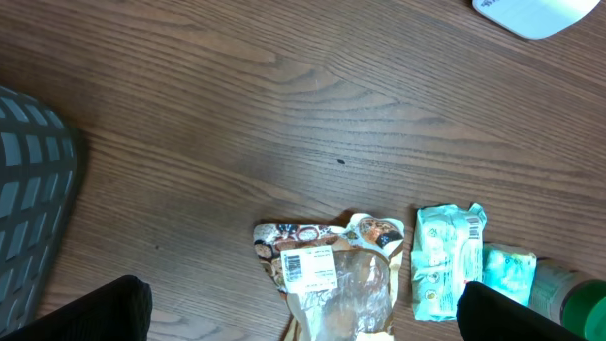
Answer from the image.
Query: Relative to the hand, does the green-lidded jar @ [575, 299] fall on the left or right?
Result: right
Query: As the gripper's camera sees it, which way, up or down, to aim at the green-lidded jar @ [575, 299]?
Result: down
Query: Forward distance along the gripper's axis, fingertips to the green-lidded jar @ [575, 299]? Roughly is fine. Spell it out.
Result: six inches
